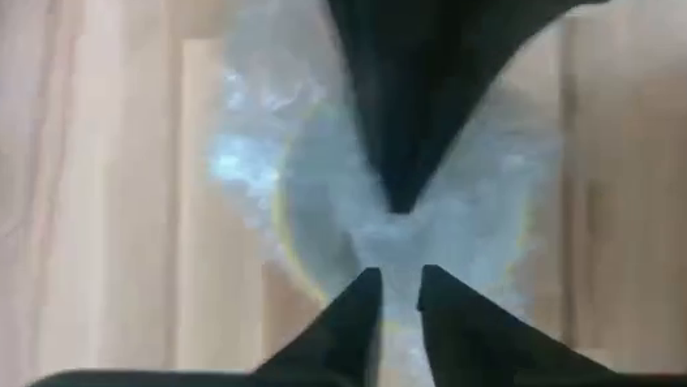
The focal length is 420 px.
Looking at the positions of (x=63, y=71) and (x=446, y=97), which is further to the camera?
(x=63, y=71)

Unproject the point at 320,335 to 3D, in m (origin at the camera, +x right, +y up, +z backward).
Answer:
(-0.004, -0.023, -0.067)

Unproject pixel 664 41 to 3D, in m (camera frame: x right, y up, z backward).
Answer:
(0.192, 0.091, -0.247)

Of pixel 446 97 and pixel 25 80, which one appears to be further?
pixel 25 80

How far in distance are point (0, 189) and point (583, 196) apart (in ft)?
1.110

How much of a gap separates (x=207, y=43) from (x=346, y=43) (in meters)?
0.156

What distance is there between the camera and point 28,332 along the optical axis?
24.1 centimetres

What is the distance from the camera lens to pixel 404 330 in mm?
235

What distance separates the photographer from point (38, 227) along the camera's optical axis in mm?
247

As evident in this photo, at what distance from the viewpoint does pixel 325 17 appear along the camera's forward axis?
25.4cm

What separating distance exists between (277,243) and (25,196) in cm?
14.9

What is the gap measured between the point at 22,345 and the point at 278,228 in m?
0.159

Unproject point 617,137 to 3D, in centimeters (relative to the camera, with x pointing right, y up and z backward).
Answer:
(16.1, 3.3, -24.2)

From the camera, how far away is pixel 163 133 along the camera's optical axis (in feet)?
0.822

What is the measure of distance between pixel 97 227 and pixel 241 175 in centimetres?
8.9

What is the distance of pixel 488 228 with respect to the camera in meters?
0.239

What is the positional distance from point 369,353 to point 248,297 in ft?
0.623

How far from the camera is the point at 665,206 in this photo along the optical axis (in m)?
0.236

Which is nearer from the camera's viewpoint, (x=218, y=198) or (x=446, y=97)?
(x=446, y=97)

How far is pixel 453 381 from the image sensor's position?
0.077m

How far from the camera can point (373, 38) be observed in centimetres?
11.6
